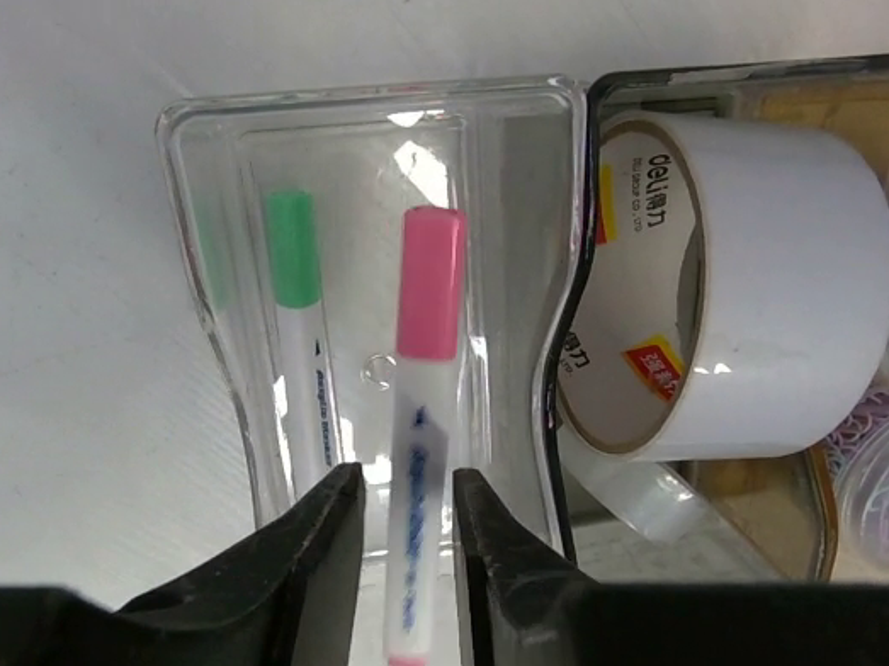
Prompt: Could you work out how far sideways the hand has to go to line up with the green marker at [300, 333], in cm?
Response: Left by 3.5 cm

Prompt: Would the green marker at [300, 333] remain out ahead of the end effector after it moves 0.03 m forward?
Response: Yes

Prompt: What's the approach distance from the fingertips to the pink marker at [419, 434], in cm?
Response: 0.7 cm

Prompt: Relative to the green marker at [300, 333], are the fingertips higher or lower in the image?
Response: Lower

